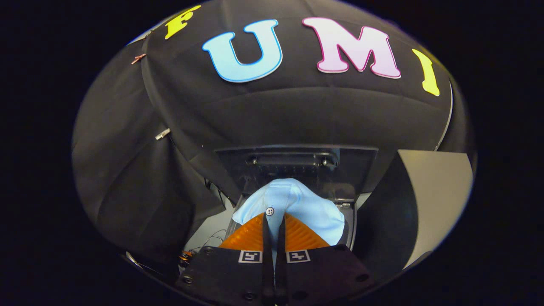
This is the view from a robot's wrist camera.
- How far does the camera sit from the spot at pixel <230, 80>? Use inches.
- Its depth is about 18.5 inches.
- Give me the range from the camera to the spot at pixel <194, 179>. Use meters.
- It's 0.919 meters away.
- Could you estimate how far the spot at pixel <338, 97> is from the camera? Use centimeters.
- The spot at pixel <338, 97> sits about 44.4 centimeters away.
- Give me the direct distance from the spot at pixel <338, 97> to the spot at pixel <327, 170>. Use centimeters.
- It's about 36.1 centimeters.
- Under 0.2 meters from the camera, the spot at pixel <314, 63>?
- No.
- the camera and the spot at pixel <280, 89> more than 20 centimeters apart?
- Yes.
